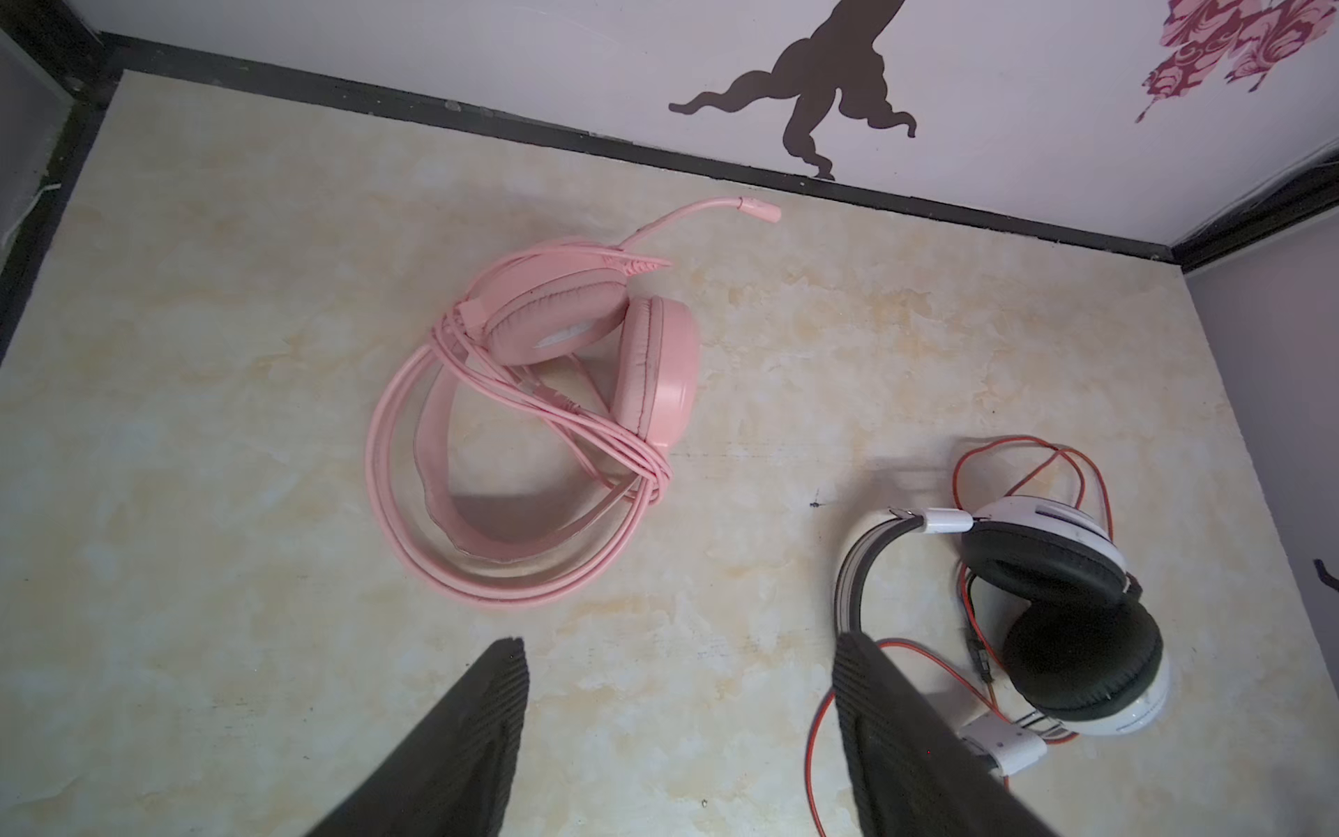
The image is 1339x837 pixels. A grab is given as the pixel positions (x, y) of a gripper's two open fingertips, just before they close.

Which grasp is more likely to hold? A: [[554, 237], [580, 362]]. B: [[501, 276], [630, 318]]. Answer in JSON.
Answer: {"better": "A", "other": "too_narrow"}

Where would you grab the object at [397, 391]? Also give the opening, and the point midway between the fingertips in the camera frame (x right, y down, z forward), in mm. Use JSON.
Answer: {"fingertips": [[505, 444], [580, 391]], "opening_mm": 57, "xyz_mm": [-87, 11, 307]}

